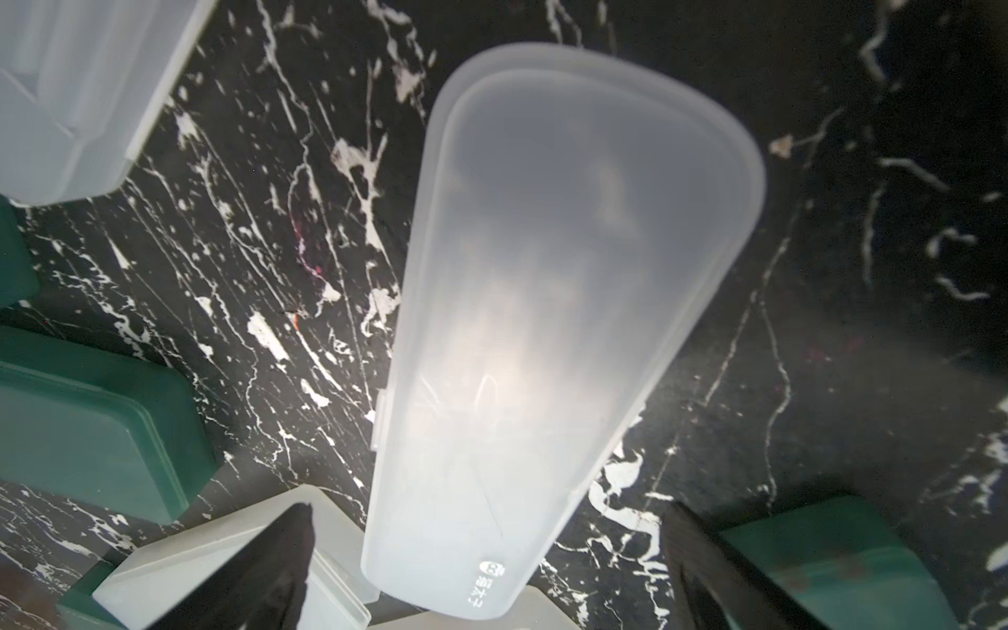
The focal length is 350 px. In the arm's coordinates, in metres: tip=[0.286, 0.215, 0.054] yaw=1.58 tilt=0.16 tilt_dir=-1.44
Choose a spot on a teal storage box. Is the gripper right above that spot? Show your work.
Teal storage box: pixel (103, 434)
Spot straight below the gripper: (509, 409)
Offset right in the image ≈ -0.151 m
Offset up in the image ≈ -0.010 m
Image right, in the arm's axes = (cos(yaw), sin(yaw)) = (cos(1.58), sin(1.58)) = (-0.009, 1.000)
Image up, in the arm's axes = (-sin(yaw), cos(yaw)) = (-1.000, -0.009)
Move = offset right · image right + offset up · image up = -0.151 · (-0.009, 1.000) + (-0.010) · (-1.000, -0.009) = (0.011, -0.151) m
Goal = tip + move = (0.286, 0.215) + (0.011, -0.151) = (0.297, 0.064) m
Distance to move = √(0.011² + (-0.151)²) = 0.151 m
Lined up (within 0.02 m)? 0.151 ≥ 0.02, so no
